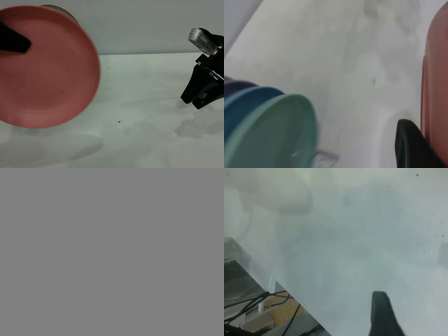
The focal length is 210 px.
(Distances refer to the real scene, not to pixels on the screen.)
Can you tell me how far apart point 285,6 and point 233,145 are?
421 mm

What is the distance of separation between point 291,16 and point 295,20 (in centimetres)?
1.8

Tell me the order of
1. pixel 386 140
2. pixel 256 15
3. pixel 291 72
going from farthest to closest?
pixel 256 15, pixel 291 72, pixel 386 140

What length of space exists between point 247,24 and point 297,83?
0.217 meters

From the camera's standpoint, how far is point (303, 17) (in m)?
0.514

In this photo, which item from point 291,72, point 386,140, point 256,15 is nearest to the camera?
point 386,140

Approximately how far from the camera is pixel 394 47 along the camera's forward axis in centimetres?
44.8

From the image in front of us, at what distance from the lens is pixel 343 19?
499 mm

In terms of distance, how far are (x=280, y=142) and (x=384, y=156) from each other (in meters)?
0.167

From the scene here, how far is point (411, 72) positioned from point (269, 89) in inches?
10.52

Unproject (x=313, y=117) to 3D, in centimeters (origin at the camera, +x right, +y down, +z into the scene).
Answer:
(-3.9, 4.9, 33.7)

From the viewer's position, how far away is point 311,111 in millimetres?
330

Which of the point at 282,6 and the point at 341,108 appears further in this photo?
the point at 282,6

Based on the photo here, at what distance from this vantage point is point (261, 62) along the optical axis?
18.32 inches

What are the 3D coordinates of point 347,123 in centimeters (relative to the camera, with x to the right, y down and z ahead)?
(1.7, 6.6, 38.5)

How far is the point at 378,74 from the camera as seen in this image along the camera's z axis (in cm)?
42.3

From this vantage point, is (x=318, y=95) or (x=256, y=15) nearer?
(x=318, y=95)

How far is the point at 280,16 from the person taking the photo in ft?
1.716

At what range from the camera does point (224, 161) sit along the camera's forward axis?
0.195 m

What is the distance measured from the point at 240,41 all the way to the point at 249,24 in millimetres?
52

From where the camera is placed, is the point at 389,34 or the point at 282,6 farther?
the point at 282,6

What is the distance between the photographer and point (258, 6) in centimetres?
54.7

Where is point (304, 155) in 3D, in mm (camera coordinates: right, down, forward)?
(-55, 111, 346)
